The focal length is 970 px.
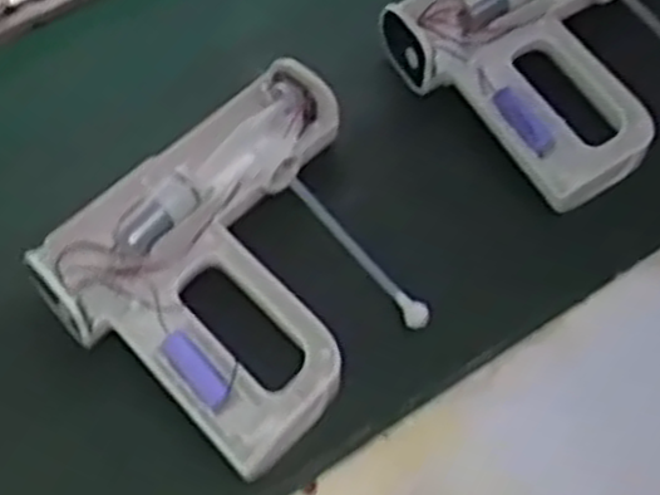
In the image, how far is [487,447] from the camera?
19.19 inches

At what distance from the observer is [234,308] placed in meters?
0.55

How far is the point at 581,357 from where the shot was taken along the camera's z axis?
0.52m

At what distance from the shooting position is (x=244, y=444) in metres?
0.50

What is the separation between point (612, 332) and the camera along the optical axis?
52.8cm

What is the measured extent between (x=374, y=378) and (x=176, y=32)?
13.26 inches

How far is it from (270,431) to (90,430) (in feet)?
0.87

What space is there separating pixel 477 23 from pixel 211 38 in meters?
0.24

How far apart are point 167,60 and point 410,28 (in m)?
0.24

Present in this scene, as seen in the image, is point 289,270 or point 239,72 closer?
point 289,270

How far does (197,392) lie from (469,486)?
0.15 metres

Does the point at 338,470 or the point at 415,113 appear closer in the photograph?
the point at 338,470

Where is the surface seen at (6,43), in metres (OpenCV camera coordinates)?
(-0.238, -0.150, 0.693)

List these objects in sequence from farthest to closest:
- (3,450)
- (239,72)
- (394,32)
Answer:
(239,72) → (3,450) → (394,32)

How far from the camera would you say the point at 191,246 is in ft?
1.86

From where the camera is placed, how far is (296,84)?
61.2 cm

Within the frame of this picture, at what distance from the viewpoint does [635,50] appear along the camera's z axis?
0.64 m

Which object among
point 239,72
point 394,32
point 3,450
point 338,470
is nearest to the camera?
point 338,470

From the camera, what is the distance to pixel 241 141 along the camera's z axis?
0.61 metres

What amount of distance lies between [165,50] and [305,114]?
0.683 feet

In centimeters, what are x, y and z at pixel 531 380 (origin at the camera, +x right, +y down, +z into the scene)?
(10.4, 6.8, 51.4)

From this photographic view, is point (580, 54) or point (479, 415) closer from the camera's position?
point (479, 415)

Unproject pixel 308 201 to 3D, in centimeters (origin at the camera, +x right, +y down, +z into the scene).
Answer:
(-1.3, -2.8, 58.6)
